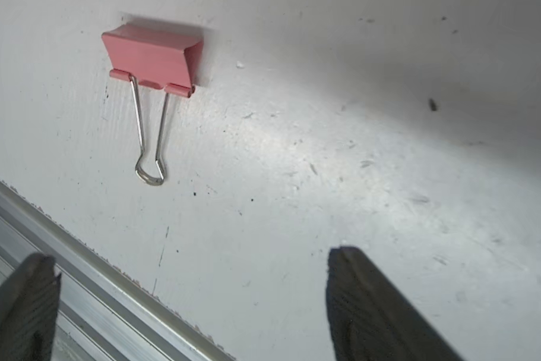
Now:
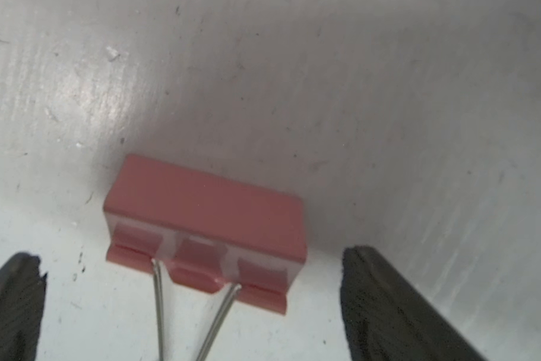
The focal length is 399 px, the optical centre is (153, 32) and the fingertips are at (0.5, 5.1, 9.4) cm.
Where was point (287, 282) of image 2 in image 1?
[186, 76]
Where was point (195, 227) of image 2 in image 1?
[141, 47]
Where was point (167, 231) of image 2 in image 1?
[134, 53]
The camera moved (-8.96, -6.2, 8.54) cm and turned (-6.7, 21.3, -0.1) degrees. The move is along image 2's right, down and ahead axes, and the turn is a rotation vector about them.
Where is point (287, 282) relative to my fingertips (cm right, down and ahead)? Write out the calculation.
Match in image 1: (186, 76)
Lens distortion: small
Corrected for the turn = (186, 76) rotated by (6.7, -21.3, 0.1) degrees = (34, 29)
Parallax in x = 34 − 287 = -253 px
Pixels from centre = 34 − 153 = -119 px
Depth = (focal length × move right − pixels from centre × move ahead) / parallax = (399 × (-8.96) − (-119) × 8.54) / (-253) = (-3575.04 − (-1016.26)) / (-253) = -2558.78 / (-253) = 10.1 cm
Right of the camera ≈ 3.4 cm
Down from the camera ≈ 5.9 cm
Offset = (right, down, depth) − fingertips = (3.4, 5.9, 10.1) − (0.5, 5.1, 9.4) = (2.9, 0.8, 0.7) cm
Would closing now pinch that exact spot? maybe
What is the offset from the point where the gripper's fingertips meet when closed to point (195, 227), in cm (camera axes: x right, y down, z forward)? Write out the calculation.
Match in image 1: (141, 47)
Lens distortion: small
Corrected for the turn = (141, 47) rotated by (6.7, -21.3, 0.1) degrees = (-17, -1)
Parallax in y = -1 − 227 = -228 px
Pixels from centre = -1 − 32 = -33 px
Depth = (focal length × move down − pixels from centre × move ahead) / parallax = (399 × (-6.2) − (-33) × 8.54) / (-228) = (-2473.8 − (-281.82)) / (-228) = -2191.98 / (-228) = 9.6 cm
Right of the camera ≈ 1.0 cm
Down from the camera ≈ 4.4 cm
Offset = (right, down, depth) − fingertips = (1.0, 4.4, 9.6) − (0.5, 5.1, 9.4) = (0.5, -0.7, 0.2) cm
Would closing now pinch that exact spot? yes
